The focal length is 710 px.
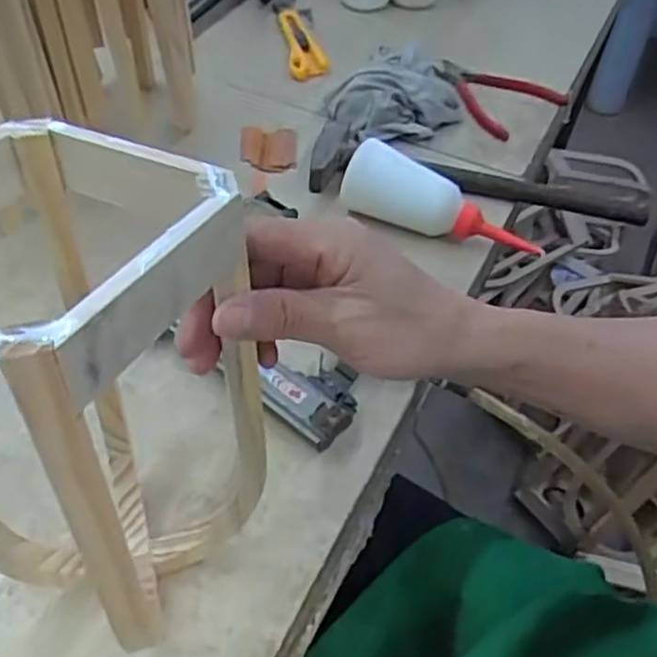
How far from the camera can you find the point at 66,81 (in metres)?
0.63

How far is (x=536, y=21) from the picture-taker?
0.98 m

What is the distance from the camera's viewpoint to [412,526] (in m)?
0.59

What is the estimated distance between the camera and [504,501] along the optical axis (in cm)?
119.7

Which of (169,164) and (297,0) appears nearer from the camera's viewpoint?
(169,164)

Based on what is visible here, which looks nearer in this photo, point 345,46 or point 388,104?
point 388,104

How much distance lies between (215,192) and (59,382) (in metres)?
0.10

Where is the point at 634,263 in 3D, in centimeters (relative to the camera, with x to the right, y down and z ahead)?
(65.5, -14.0, 152.7)

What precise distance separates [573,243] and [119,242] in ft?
4.17

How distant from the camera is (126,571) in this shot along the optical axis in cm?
28.7

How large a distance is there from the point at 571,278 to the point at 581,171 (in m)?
0.22

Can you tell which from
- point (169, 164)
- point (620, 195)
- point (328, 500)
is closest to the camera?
point (169, 164)

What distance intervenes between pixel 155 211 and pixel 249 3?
641 millimetres

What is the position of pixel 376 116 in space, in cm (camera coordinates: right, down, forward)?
(4.7, -20.9, 70.4)

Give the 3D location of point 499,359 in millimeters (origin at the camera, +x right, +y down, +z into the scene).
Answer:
(79, 14, 331)

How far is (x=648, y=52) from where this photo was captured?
1909mm

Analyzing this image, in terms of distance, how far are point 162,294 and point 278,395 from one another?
0.24 m

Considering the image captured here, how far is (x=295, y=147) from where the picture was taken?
703mm

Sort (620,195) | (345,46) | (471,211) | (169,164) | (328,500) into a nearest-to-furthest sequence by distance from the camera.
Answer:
1. (169,164)
2. (328,500)
3. (471,211)
4. (345,46)
5. (620,195)

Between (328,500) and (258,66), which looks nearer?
(328,500)

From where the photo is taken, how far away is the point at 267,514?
1.490 feet

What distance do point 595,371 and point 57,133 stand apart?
27.7cm

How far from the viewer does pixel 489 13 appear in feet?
3.08
